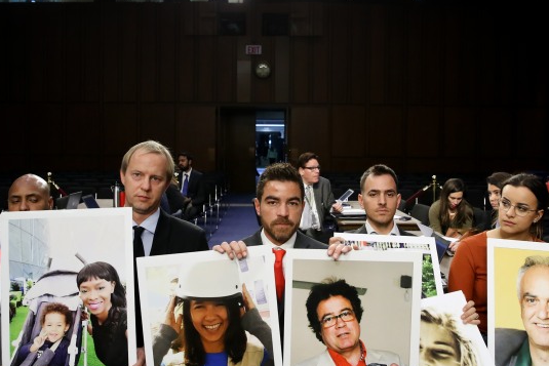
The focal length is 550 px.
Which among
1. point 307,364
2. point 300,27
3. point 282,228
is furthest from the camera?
point 300,27

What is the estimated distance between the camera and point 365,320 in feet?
5.99

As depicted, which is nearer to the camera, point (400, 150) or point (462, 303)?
point (462, 303)

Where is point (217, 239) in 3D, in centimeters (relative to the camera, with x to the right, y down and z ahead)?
(-101, 99, 980)

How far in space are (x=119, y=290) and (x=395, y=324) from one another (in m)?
0.93

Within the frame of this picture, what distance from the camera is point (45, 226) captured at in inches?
76.1

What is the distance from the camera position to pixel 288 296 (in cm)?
185

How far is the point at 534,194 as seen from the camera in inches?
93.8

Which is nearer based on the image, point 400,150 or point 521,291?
point 521,291

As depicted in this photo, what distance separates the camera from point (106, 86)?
1570 cm

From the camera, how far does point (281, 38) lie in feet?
50.8

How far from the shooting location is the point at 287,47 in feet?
50.9

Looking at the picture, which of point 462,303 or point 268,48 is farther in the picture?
point 268,48

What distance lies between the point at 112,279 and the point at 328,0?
50.1 ft

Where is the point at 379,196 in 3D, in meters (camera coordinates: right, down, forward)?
(0.59, 0.07, 3.10)

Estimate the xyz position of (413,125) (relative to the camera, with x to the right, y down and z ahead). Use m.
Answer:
(3.96, -1.64, 15.68)

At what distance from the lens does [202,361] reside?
1.85 metres

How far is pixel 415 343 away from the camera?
6.02 feet

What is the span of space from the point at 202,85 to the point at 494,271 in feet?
47.2

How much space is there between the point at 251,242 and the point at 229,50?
45.5 ft

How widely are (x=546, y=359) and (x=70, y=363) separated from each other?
160 cm

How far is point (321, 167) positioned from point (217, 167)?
2.99 metres

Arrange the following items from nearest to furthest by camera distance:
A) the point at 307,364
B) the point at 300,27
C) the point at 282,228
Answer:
the point at 307,364
the point at 282,228
the point at 300,27
